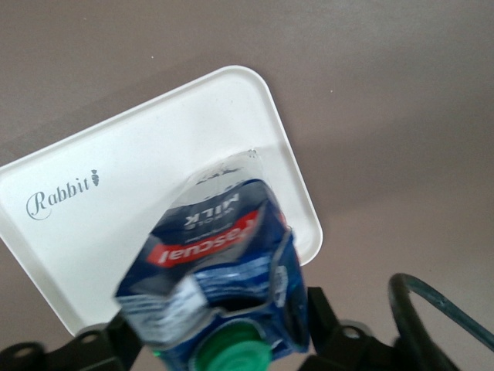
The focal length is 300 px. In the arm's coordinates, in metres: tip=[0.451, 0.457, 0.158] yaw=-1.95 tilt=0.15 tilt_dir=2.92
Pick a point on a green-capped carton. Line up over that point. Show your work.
Green-capped carton: pixel (220, 255)
Where the gripper would land: (233, 206)
Offset right in the picture ≈ -0.002 m
Offset up in the picture ≈ 0.045 m (measured parallel to the ground, though from here the point appears below the landing spot)
Picture right, in the arm's axes = (cos(yaw), sin(yaw)) = (cos(-1.95), sin(-1.95)) = (-0.370, -0.929)
Picture up, in the arm's axes = (-sin(yaw), cos(yaw)) = (0.929, -0.370)
Move = offset right · picture right + offset up · picture up = -0.002 · (-0.370, -0.929) + 0.045 · (0.929, -0.370) = (0.043, -0.015) m
New position = tip + move = (0.451, 0.457) + (0.043, -0.015) = (0.494, 0.442) m
Distance to move = √(0.043² + (-0.015)²) = 0.046 m
Lined up to begin with (within 0.02 m)? 0.046 ≥ 0.02, so no
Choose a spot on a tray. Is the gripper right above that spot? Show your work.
Tray: pixel (93, 232)
Where the gripper would land: (233, 206)
Offset right in the picture ≈ -0.144 m
Offset up in the picture ≈ -0.022 m
Picture right, in the arm's axes = (cos(yaw), sin(yaw)) = (cos(-1.95), sin(-1.95)) = (-0.370, -0.929)
Picture up, in the arm's axes = (-sin(yaw), cos(yaw)) = (0.929, -0.370)
Move = offset right · picture right + offset up · picture up = -0.144 · (-0.370, -0.929) + (-0.022) · (0.929, -0.370) = (0.033, 0.142) m
New position = tip + move = (0.451, 0.457) + (0.033, 0.142) = (0.484, 0.599) m
Distance to move = √(0.033² + 0.142²) = 0.146 m
Lined up (within 0.02 m)? 0.146 ≥ 0.02, so no
